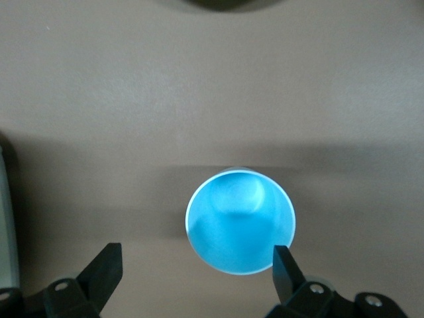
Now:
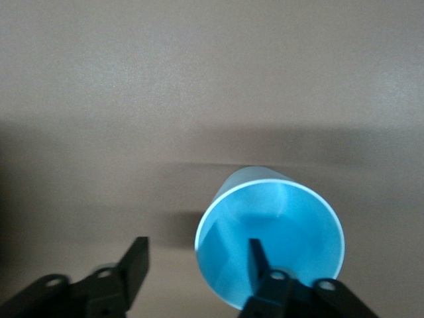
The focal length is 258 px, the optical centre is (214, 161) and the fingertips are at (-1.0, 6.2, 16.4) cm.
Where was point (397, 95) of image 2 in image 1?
[347, 106]
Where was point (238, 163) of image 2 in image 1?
[223, 165]
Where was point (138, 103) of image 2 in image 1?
[142, 119]
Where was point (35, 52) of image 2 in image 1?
[62, 81]
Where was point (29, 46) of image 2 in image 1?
[57, 77]
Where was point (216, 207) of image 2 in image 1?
[204, 200]
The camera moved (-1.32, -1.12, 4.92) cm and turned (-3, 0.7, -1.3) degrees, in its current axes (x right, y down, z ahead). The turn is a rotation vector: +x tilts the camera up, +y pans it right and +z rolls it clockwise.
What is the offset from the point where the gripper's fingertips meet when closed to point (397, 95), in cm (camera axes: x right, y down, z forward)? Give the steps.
In image 1: (347, 106)
Lens distortion: small
Without the rotation = (347, 106) rotated by (3, -0.7, 1.3) degrees = (346, 95)
Parallax in x = 346 − 397 = -51 px
Pixels from centre = 346 − 214 = 132 px
Depth = (focal length × move right − pixels from centre × move ahead) ÷ parallax = (258 × (-1.32) − 132 × 4.92) ÷ (-51) = (-340.56 − 649.44) ÷ (-51) = -990 ÷ (-51) = 19.4 cm
Right of the camera ≈ 14.0 cm
Down from the camera ≈ -5.1 cm
From the fingertips = (right, down, depth) − fingertips = (14.0, -5.1, 19.4) − (-1.0, 6.2, 16.4) = (15.0, -11.3, 3.0) cm
Is that point where the fingertips would close? no
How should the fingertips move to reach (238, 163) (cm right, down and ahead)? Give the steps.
In image 1: (223, 165)
Lens distortion: small
Without the rotation = (223, 165) rotated by (3, -0.7, 1.3) degrees = (220, 152)
Parallax in x = 220 − 238 = -18 px
Pixels from centre = 220 − 214 = 6 px
Depth = (focal length × move right − pixels from centre × move ahead) ÷ parallax = (258 × (-1.32) − 6 × 4.92) ÷ (-18) = (-340.56 − 29.52) ÷ (-18) = -370.08 ÷ (-18) = 20.6 cm
Right of the camera = (x − centre x) × depth ÷ focal length = (238 − 214) × 20.6 ÷ 258 = 1.9 cm
Down from the camera = (y − centre y) × depth ÷ focal length = (163 − 161) × 20.6 ÷ 258 = 0.2 cm
From the fingertips = (right, down, depth) − fingertips = (1.9, 0.2, 20.6) − (-1.0, 6.2, 16.4) = (2.9, -6.0, 4.2) cm
Is that point where the fingertips would close? no
